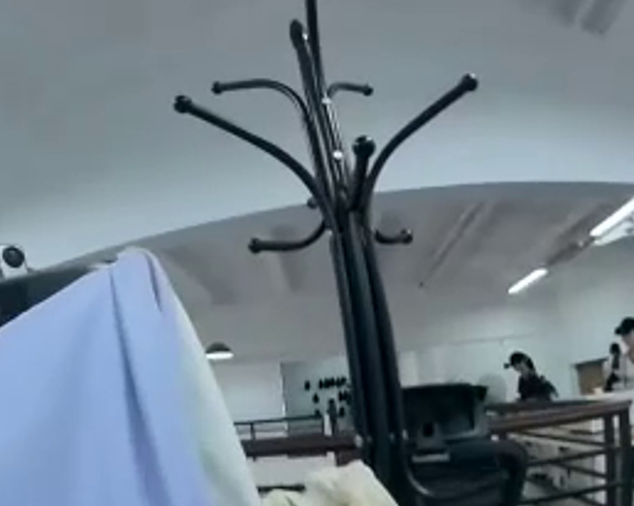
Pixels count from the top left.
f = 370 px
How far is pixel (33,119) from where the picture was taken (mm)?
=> 2400
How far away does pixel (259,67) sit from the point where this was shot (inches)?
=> 94.1
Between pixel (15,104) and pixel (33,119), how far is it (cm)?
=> 19.3
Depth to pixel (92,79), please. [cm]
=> 244.9
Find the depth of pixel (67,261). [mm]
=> 1930
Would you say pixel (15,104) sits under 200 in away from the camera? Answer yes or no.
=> yes
